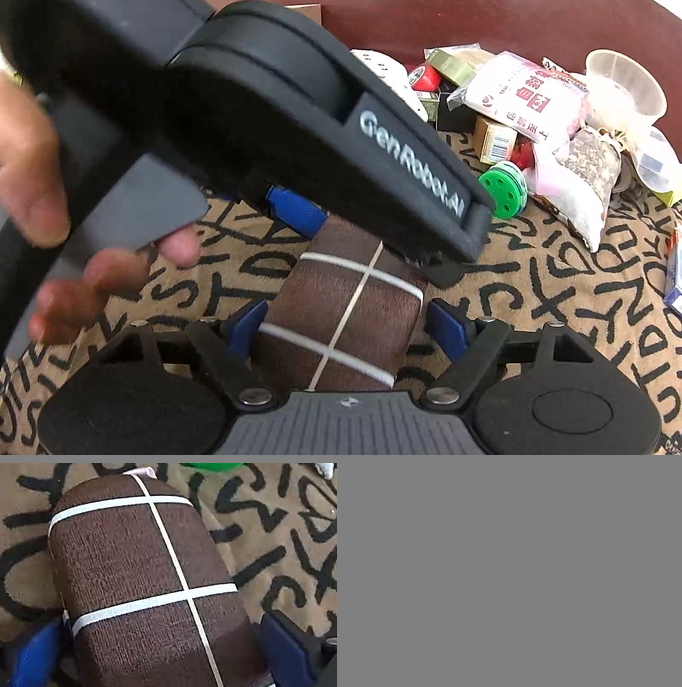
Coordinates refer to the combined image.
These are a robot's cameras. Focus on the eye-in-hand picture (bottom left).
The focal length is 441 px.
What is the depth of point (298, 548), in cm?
21.8
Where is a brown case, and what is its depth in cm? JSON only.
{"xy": [149, 595], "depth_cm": 13.4}
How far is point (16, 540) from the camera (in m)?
0.17
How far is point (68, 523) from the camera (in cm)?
14.9
